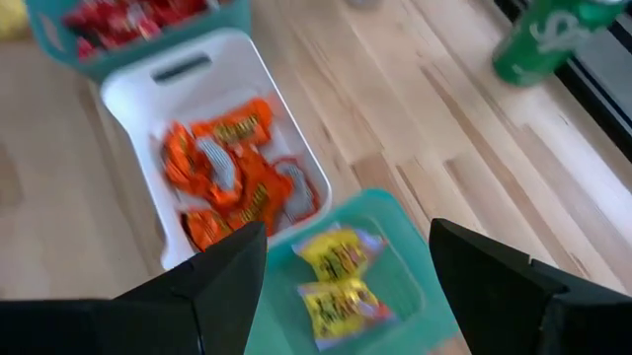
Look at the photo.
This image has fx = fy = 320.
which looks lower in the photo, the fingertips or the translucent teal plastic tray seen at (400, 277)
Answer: the translucent teal plastic tray seen at (400, 277)
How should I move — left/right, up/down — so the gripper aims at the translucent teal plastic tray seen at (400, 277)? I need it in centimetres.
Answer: right: 6.4 / down: 14.3
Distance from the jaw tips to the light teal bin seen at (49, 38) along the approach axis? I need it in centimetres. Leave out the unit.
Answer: 23.8
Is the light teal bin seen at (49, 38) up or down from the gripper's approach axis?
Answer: up
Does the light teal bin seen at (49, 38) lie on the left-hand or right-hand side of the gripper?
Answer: left
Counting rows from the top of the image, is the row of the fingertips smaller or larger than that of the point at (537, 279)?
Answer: smaller
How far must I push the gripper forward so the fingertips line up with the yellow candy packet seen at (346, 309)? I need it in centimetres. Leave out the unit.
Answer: 12.2
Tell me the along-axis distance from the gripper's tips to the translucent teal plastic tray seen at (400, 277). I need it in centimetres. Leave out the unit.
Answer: 16.0
